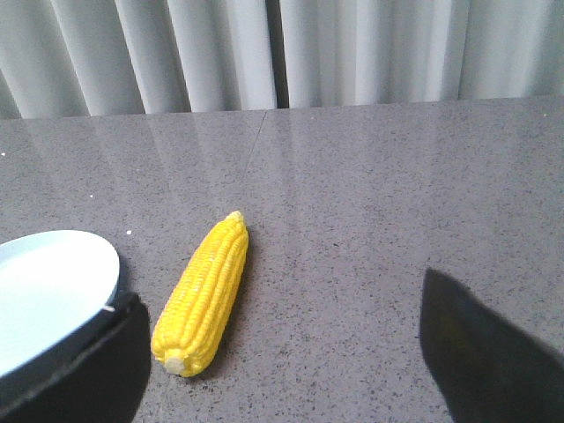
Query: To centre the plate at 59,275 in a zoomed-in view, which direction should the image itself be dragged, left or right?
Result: Right
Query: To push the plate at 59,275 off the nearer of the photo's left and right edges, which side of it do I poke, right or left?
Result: Right
